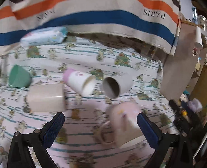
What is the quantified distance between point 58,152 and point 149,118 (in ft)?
0.982

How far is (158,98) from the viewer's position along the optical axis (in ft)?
1.274

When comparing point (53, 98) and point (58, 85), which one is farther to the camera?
point (58, 85)

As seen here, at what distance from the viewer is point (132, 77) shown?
0.445 metres

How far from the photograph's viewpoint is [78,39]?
36.5cm

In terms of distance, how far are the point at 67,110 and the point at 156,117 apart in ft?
1.065

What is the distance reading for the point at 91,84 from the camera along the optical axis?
317 millimetres

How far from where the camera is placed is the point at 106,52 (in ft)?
1.099

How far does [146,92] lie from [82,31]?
18.03 inches

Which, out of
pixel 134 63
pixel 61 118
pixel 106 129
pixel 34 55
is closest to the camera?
pixel 61 118

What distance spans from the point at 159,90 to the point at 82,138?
1.696 feet

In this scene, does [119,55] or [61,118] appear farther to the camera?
[119,55]

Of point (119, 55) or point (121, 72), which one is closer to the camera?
point (119, 55)

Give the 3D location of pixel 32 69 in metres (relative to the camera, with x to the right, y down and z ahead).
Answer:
(-0.312, -0.070, 0.283)

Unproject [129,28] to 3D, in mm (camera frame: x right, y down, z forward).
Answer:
(103, -219, 277)

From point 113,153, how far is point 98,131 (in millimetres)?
70

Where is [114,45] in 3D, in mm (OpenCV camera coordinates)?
(58, -203, 413)

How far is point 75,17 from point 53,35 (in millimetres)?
124

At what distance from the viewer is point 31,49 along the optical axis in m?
0.240

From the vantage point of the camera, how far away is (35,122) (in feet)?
0.516

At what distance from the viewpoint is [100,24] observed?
11.74 inches

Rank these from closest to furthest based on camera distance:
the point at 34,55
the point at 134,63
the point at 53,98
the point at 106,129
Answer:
the point at 53,98 < the point at 106,129 < the point at 34,55 < the point at 134,63

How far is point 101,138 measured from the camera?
0.575 ft
